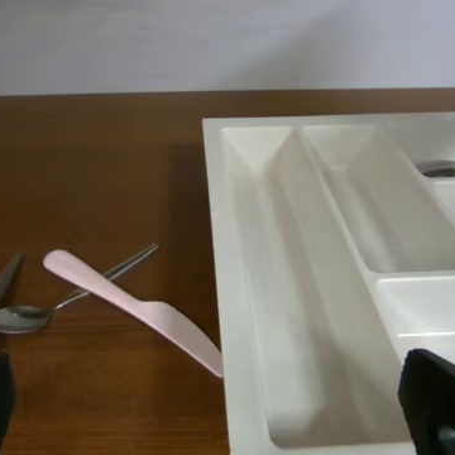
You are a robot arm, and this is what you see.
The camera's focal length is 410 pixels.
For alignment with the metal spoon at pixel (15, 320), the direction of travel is left.
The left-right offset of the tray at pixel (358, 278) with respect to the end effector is 9.5 cm right.
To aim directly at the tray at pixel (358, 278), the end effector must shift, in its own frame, down.
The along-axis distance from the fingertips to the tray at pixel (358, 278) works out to 15.0 cm.
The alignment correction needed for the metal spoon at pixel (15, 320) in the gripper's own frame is 13.2 cm left and 10.7 cm down.
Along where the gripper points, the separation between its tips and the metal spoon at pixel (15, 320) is 15.2 cm.
